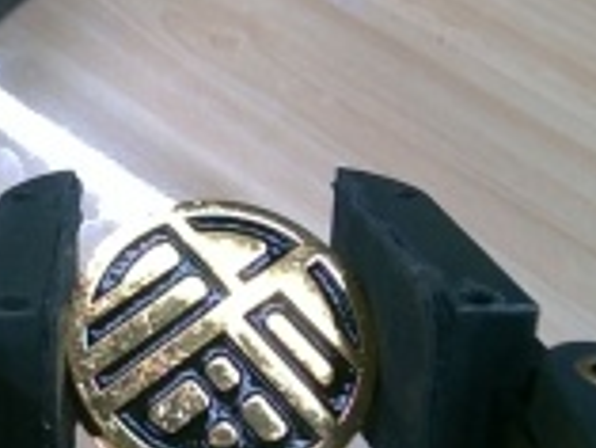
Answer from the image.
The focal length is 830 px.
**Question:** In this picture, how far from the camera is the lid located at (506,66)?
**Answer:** 305 mm

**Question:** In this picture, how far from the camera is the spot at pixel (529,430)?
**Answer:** 79 mm

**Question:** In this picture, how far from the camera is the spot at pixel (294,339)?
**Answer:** 90 mm

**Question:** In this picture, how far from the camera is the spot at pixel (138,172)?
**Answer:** 248 mm

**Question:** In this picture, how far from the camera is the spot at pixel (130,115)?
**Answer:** 257 mm

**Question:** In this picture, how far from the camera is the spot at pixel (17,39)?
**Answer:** 260 mm

